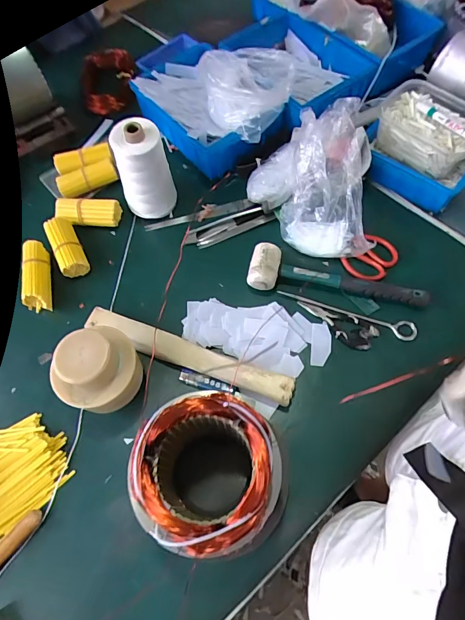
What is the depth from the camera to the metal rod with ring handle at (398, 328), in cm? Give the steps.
Edges: (278, 293), (416, 327)
True size parallel to the image plane ≈ 22.7 cm
Size in the image = √((416 - 278)² + (327 - 293)²) = 142 px
Focal length ≈ 380 px
Depth = focal length × true size / size in the image = 380 × 22.7 / 142 = 60.7 cm
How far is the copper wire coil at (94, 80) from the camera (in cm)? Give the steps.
Edges: (108, 48), (107, 117)
True size parallel to the image plane ≈ 14.7 cm
Size in the image = √((108 - 107)² + (117 - 48)²) = 69 px
Depth = focal length × true size / size in the image = 380 × 14.7 / 69 = 81.0 cm
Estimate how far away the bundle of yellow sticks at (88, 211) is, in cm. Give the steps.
Edges: (55, 210), (122, 214)
True size parallel to the image plane ≈ 12.2 cm
Size in the image = √((122 - 55)² + (214 - 210)²) = 67 px
Depth = focal length × true size / size in the image = 380 × 12.2 / 67 = 69.2 cm
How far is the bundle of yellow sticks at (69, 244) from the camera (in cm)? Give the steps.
Edges: (53, 217), (78, 277)
True size parallel to the image plane ≈ 11.3 cm
Size in the image = √((78 - 53)² + (277 - 217)²) = 65 px
Depth = focal length × true size / size in the image = 380 × 11.3 / 65 = 66.1 cm
